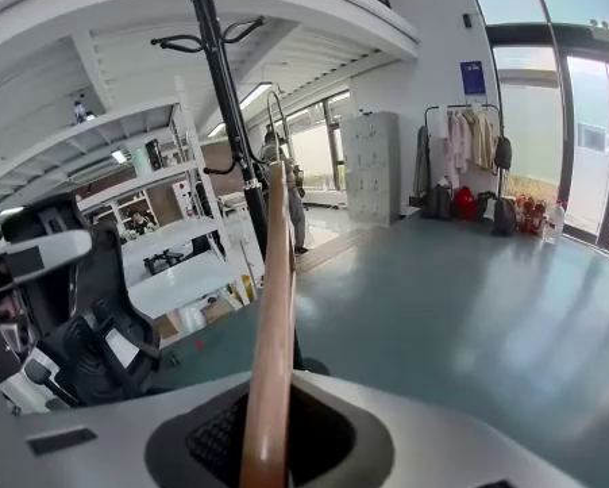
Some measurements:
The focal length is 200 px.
<question>Is the spot at pixel [151, 292] in front of the spot at pixel [390, 231], as seen from the camera?</question>
<answer>Yep</answer>
<question>What depth would a depth sensor at the camera report for the spot at pixel [111, 114]?</question>
<answer>Approx. 78 cm</answer>
<question>The spot at pixel [231, 260] or the spot at pixel [320, 183]: which one is nearer the camera?</question>
<answer>The spot at pixel [231, 260]</answer>
<question>how far between the spot at pixel [151, 292] and the spot at pixel [111, 114]</question>
<answer>Approx. 133 cm</answer>
